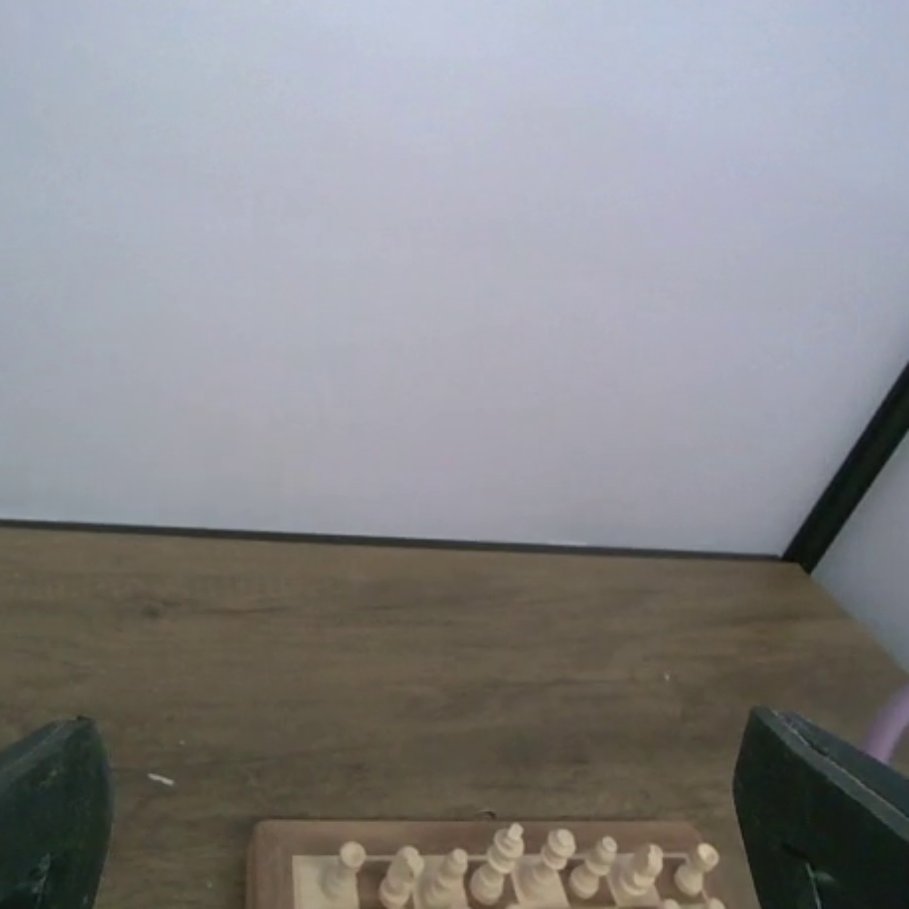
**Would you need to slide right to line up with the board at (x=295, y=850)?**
No.

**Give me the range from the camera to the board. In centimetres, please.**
~42.2 cm.

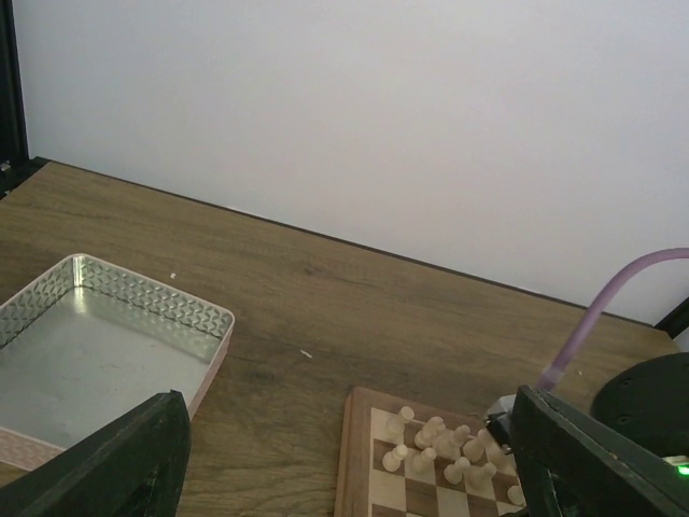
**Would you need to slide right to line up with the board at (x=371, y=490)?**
Yes.

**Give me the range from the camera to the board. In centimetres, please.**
~35.4 cm.

